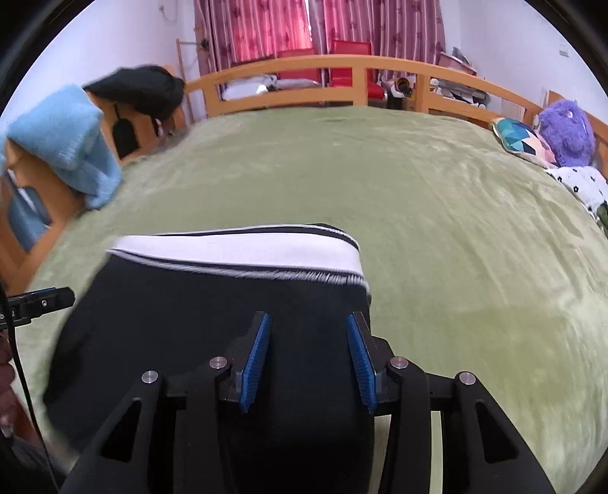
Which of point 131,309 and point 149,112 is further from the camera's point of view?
point 149,112

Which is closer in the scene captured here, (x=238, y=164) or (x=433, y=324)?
(x=433, y=324)

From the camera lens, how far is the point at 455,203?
32.8cm

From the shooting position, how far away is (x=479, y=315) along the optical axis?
188mm

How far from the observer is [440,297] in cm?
21.0

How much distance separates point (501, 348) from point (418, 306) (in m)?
0.10

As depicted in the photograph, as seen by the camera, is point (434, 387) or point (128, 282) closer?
point (434, 387)

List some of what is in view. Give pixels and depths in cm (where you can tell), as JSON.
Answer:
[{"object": "light blue knit", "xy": [65, 141]}, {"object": "waistband", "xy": [243, 252], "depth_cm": 20.1}, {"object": "black garment", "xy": [140, 90]}, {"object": "pants", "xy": [213, 315], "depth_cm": 16.6}, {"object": "spotted cloth", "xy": [581, 187]}, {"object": "purple plush toy", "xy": [566, 133]}]

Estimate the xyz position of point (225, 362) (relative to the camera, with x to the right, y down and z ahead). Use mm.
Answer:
(-33, 40, 82)

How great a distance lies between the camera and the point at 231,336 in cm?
15.3

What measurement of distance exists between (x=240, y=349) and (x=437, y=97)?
111.7 cm

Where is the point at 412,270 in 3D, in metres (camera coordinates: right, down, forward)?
(0.114, 0.012, 0.239)

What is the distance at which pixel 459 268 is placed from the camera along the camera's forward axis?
23.3 centimetres

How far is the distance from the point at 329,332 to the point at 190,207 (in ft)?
1.16

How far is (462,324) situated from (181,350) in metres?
0.25

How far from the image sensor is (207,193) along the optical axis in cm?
40.4

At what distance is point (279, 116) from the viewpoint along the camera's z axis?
758 millimetres

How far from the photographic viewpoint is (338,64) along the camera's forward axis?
67.7 cm
